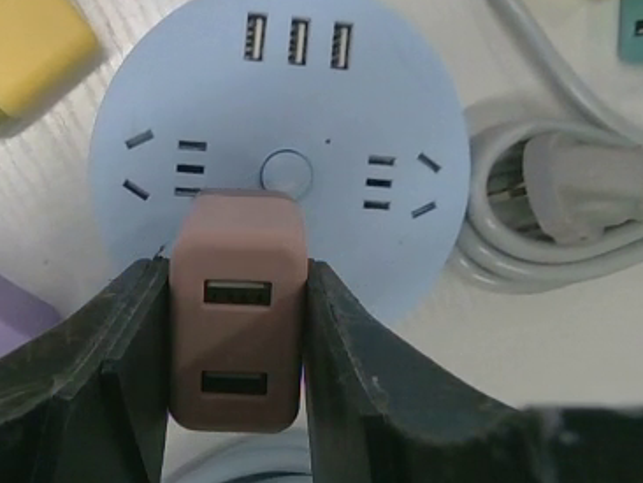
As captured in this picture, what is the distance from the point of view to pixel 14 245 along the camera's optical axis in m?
0.202

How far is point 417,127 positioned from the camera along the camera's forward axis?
193 millimetres

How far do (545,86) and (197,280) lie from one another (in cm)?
15.4

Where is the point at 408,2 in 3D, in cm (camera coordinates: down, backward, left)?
(-7.5, -21.5, -2.7)

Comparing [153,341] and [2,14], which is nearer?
[153,341]

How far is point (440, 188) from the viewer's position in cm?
19.9

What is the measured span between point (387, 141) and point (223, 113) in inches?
1.81

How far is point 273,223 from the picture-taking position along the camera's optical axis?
5.18 inches

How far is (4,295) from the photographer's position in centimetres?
19.0

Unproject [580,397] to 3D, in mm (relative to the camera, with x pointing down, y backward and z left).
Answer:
(55, -257, -91)

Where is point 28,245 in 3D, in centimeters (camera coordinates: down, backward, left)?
(0.1, -20.2, 8.9)

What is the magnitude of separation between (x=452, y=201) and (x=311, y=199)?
0.134 ft

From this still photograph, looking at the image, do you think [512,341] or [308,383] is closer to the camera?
[308,383]

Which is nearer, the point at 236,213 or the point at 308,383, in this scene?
the point at 308,383

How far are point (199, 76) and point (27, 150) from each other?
6.2 cm

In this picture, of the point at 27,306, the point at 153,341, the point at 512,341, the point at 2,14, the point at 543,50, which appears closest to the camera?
the point at 153,341

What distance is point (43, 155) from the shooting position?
0.198m

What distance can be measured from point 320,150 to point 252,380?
114mm

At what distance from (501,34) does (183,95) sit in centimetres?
10.9

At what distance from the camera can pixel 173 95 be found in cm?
17.6

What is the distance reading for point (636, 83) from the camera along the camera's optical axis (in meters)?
0.238

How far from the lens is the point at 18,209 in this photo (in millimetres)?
200

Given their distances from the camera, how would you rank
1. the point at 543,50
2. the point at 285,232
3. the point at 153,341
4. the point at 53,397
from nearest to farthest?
the point at 53,397 < the point at 153,341 < the point at 285,232 < the point at 543,50
